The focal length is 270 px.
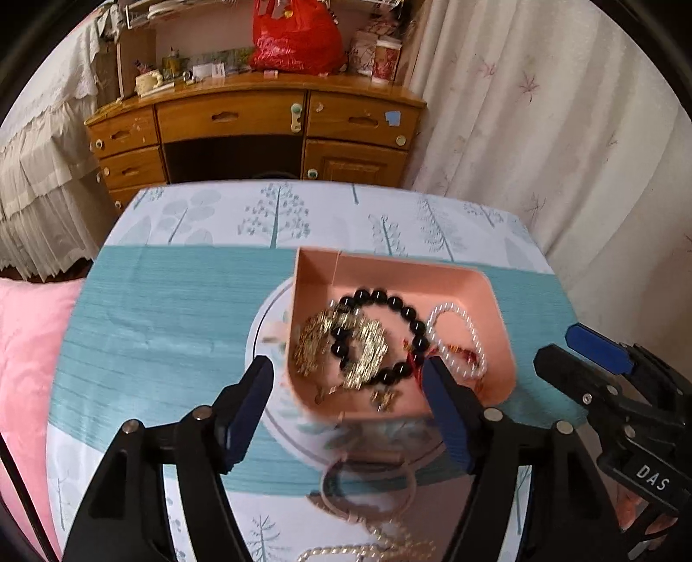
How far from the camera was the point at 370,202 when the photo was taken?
1.117 ft

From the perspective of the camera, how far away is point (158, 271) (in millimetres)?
229

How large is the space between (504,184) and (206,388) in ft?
1.965

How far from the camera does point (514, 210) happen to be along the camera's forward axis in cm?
43.6

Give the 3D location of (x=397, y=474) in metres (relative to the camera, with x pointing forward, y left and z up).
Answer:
(0.160, -0.038, -0.133)

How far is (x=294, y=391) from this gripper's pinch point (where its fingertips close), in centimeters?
3.8

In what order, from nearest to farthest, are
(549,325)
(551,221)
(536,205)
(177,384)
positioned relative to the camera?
(177,384)
(549,325)
(551,221)
(536,205)

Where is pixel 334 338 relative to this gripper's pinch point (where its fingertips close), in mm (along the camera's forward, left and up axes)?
(77, 8, -1)

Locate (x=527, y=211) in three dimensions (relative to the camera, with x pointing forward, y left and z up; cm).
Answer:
(40.2, -34.6, 15.6)

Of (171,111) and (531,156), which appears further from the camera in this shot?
(171,111)

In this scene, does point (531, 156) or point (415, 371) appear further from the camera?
point (531, 156)

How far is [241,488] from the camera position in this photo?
0.138 m

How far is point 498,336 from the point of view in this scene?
0.200 metres

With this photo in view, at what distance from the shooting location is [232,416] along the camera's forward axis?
6.8cm

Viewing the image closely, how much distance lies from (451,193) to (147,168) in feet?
3.182

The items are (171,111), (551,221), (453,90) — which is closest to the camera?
(551,221)

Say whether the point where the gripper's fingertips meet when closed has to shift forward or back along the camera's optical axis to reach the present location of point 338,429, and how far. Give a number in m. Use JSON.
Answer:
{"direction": "forward", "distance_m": 0.046}

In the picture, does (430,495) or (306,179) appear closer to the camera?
(430,495)

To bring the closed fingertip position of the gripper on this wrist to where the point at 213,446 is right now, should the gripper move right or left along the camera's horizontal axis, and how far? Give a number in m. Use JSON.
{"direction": "left", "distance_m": 0.037}

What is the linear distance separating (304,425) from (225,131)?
81.7 cm

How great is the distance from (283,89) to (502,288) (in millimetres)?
717

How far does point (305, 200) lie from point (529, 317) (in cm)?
31.9

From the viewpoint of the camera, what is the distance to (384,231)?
30.9 centimetres

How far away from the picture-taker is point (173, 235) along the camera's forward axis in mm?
260

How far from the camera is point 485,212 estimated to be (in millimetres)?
389

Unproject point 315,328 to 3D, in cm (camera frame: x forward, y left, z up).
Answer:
(21.1, 2.4, -2.8)

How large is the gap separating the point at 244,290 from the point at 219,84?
729 millimetres
